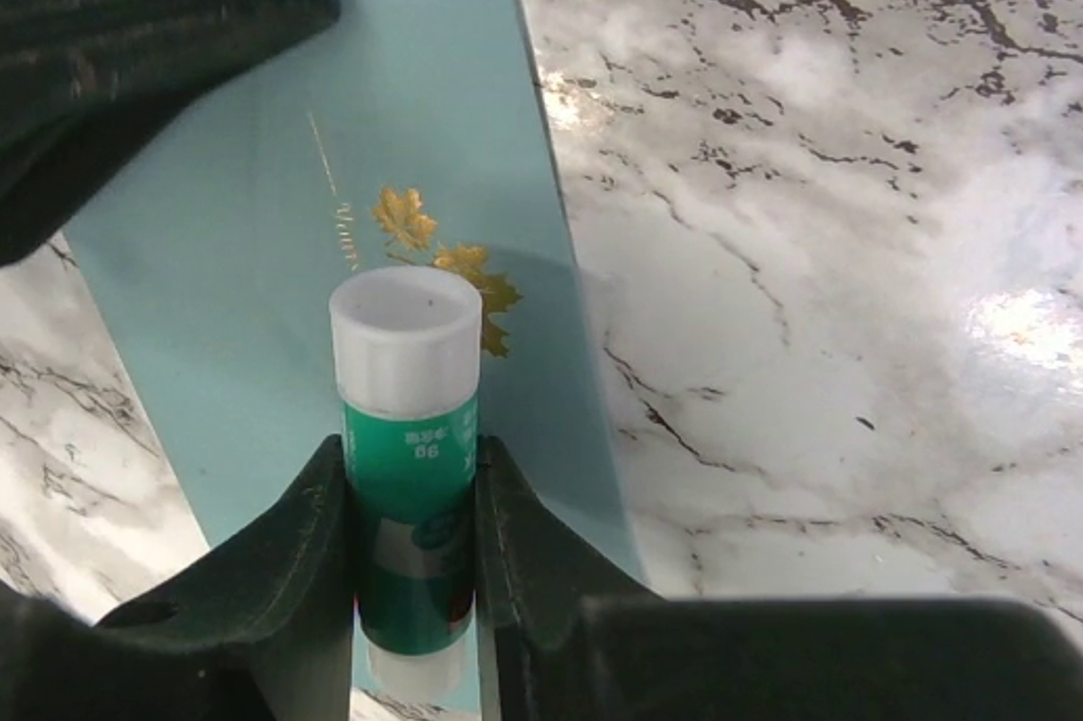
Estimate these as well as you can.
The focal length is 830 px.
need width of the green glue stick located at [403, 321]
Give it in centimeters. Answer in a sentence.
To grasp the green glue stick located at [403, 321], the gripper must open about 1.7 centimeters.

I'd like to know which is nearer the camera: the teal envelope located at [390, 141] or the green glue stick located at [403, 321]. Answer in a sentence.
Of the teal envelope located at [390, 141] and the green glue stick located at [403, 321], the camera is closer to the green glue stick.

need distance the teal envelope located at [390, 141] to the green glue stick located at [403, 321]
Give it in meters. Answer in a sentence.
The Euclidean distance from the teal envelope located at [390, 141] to the green glue stick located at [403, 321] measures 0.041 meters.

